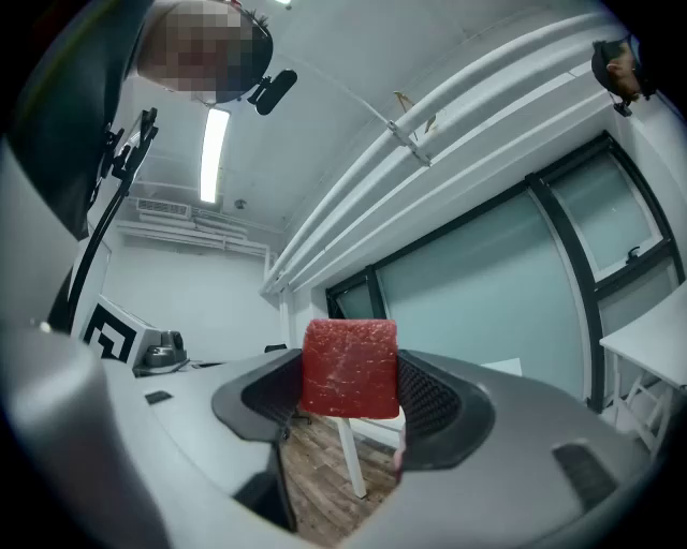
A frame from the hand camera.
**State how much farther from the camera the point at x=229, y=355 is than the meat near x=349, y=368. In m, please.**
2.03 m

**How far off is the point at x=284, y=303 from whoever took this picture (m)?**
2.67 m

**How much further from the lens than the point at x=371, y=175 is the point at x=262, y=154 (m)?**
0.64 m

**Please report the distance between the lens and the point at x=312, y=277. In m, please.**
2.32 m

**Give me the range from the camera to the point at x=269, y=286. In m, please.**
2.65 m

